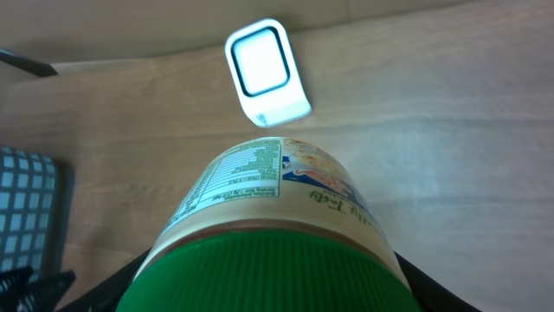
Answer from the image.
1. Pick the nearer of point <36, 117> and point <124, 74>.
point <124, 74>
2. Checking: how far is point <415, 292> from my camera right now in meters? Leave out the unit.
0.064
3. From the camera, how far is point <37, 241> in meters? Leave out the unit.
0.510
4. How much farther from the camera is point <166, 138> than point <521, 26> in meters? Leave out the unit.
0.174
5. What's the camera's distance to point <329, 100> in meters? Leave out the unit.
0.415
